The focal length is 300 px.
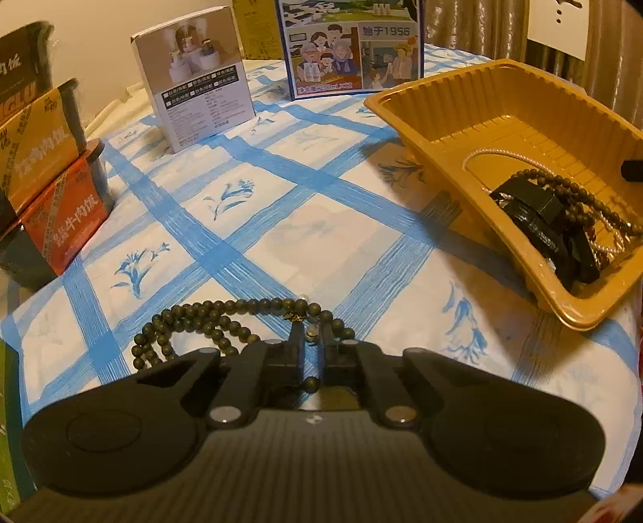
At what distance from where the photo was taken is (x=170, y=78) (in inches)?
11.99

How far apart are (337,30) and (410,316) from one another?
16.56 inches

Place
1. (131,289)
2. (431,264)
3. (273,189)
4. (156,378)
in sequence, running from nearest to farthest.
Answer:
1. (156,378)
2. (431,264)
3. (131,289)
4. (273,189)

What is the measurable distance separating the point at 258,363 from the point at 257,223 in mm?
171

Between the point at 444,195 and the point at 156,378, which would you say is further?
the point at 444,195

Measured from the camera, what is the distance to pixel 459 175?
0.17m

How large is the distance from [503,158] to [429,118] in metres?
0.09

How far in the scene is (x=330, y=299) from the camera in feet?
0.61

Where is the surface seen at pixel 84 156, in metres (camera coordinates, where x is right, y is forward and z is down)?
(-0.251, 0.244, -0.108)

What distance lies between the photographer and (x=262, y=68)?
666mm

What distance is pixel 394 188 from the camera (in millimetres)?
250

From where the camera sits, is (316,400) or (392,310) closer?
(316,400)

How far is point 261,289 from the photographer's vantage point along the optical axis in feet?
0.65

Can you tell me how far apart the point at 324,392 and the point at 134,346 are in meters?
0.13

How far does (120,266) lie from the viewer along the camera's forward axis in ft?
0.75

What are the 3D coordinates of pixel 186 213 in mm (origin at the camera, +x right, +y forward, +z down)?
(-121, 267, -39)

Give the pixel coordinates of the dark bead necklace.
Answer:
(209, 322)

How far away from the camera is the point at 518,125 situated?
255 mm
